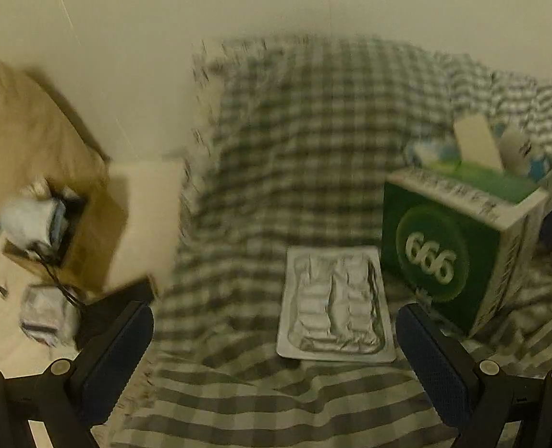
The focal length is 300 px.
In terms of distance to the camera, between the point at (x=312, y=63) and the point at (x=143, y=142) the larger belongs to the point at (x=143, y=142).
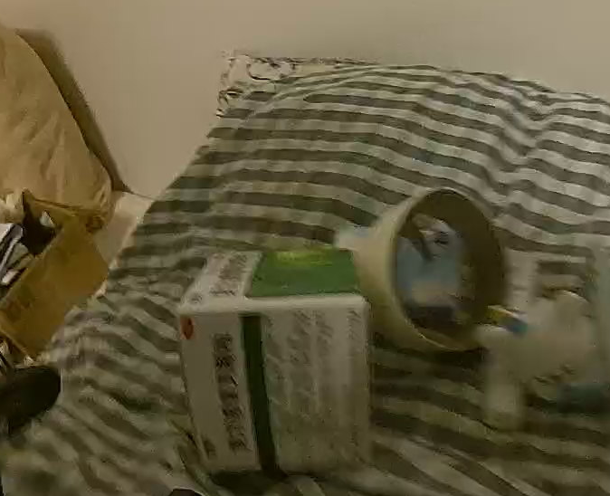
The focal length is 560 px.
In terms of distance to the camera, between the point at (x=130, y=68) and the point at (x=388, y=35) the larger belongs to the point at (x=130, y=68).
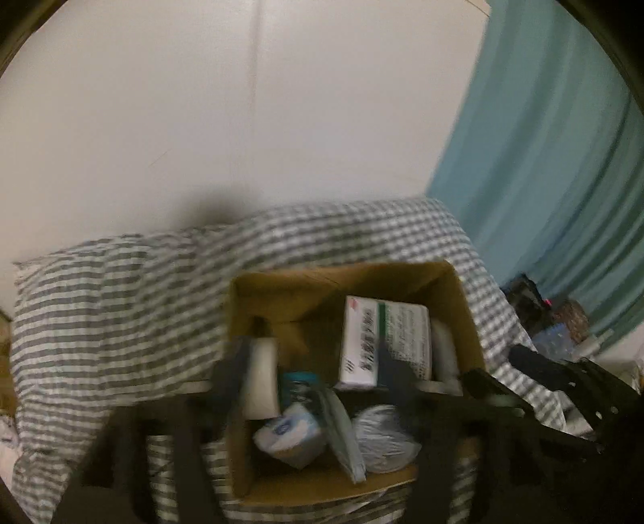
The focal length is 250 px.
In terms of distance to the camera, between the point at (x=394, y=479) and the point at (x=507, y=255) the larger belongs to the point at (x=507, y=255).
